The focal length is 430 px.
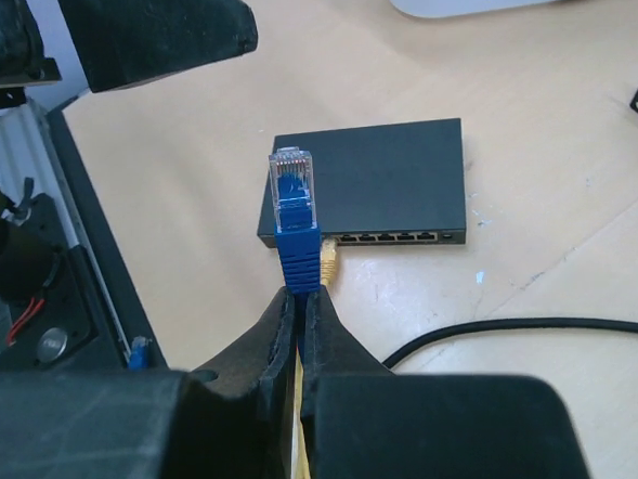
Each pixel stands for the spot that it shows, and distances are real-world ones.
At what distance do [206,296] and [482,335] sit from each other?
21.4 cm

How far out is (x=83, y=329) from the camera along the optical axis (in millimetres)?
359

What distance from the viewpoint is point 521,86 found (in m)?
0.361

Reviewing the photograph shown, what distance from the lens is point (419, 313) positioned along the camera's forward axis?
0.299m

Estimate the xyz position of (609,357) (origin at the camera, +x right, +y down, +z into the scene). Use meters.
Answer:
(0.176, 0.071, 0.257)

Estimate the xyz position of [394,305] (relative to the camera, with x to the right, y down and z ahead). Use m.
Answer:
(0.054, 0.047, 0.307)

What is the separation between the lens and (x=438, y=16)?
0.412 m

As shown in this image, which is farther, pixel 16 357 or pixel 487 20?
pixel 487 20

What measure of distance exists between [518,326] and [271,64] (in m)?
0.356

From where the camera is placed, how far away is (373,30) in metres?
0.440

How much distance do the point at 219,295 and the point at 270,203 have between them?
0.086 metres

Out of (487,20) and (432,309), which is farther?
(487,20)

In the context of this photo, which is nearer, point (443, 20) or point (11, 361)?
point (11, 361)

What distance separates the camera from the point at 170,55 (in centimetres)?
14.5

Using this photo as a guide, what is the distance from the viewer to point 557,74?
356mm

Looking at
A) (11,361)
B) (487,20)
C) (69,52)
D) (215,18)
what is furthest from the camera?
(69,52)

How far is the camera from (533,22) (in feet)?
1.272

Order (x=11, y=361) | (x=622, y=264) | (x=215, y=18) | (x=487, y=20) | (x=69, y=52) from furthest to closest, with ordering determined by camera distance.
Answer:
(x=69, y=52), (x=487, y=20), (x=11, y=361), (x=622, y=264), (x=215, y=18)

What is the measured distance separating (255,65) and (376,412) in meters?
0.484

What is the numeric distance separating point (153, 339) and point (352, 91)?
0.286 metres

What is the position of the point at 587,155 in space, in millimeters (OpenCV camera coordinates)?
(201, -63, 317)

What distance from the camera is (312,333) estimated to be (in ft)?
0.324

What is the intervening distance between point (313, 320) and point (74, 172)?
466 mm
